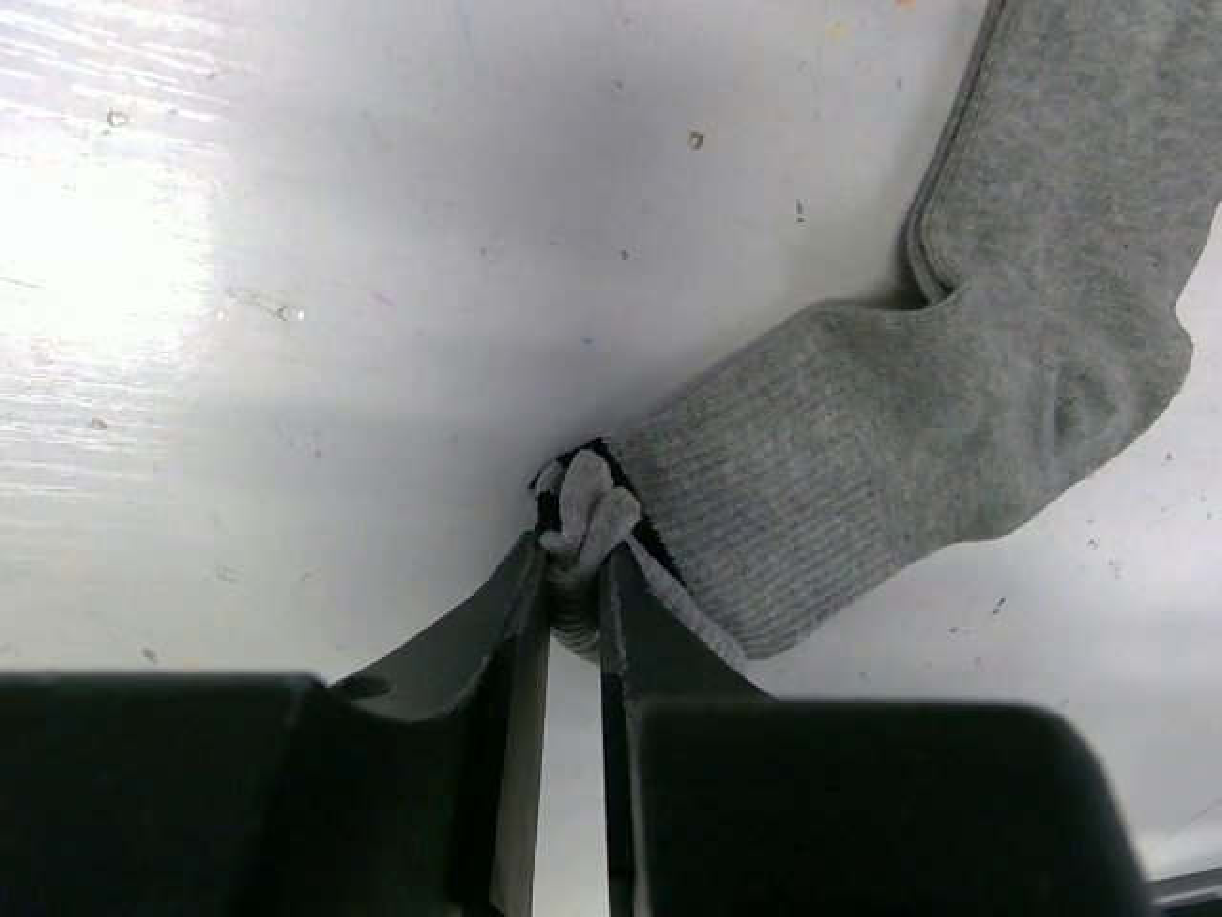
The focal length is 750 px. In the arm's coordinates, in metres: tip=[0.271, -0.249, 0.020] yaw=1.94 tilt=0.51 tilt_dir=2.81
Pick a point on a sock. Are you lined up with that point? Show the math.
Sock: at (867, 440)
Going straight down, the gripper lands at: (578, 552)
Error right in the picture ~ 0.067 m
Error up in the picture ~ 0.014 m
Picture right, in the arm's axes = (cos(yaw), sin(yaw)) = (cos(1.94), sin(1.94)) = (-0.361, 0.933)
Picture up, in the arm's axes = (-sin(yaw), cos(yaw)) = (-0.933, -0.361)
Move = error right * picture right + error up * picture up = 0.067 * (-0.361, 0.933) + 0.014 * (-0.933, -0.361) = (-0.037, 0.057) m
Target = tip + move = (0.271, -0.249) + (-0.037, 0.057) = (0.234, -0.192) m
Distance to move = sqrt((-0.037)**2 + 0.057**2) = 0.068 m
Lined up (within 0.02 m)? 0.068 >= 0.02, so no
